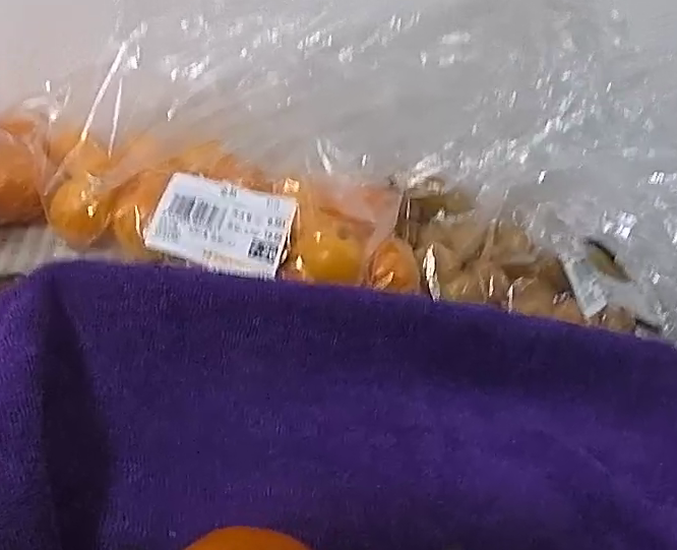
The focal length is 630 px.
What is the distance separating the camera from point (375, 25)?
0.979 feet

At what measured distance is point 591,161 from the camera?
0.293 meters

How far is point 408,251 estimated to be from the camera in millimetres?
284

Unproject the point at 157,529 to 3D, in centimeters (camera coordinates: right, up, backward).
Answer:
(-4.8, -6.6, -14.9)

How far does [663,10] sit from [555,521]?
0.360 m

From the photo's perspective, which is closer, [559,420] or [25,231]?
[559,420]

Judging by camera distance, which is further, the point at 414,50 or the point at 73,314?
the point at 414,50

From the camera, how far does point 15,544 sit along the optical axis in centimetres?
10.5

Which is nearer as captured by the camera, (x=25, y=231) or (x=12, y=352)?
(x=12, y=352)

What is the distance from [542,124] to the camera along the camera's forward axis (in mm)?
303

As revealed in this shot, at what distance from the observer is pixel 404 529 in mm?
173

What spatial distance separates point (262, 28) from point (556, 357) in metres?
0.198

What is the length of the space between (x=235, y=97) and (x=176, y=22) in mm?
47

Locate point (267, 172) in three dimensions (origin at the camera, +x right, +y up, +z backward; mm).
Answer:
(-31, 46, -276)

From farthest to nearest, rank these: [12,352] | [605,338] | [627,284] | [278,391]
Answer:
[627,284] > [605,338] > [278,391] > [12,352]

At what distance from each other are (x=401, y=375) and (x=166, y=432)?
8.6 cm

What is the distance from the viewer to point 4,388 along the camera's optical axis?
13.5 centimetres

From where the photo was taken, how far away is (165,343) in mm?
188

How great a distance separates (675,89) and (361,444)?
232mm

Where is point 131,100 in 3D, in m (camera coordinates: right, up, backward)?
(-0.091, 0.082, -0.266)

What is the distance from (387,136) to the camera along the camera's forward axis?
0.306 m

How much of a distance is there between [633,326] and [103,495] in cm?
23.7

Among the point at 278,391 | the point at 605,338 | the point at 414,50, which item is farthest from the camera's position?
the point at 414,50
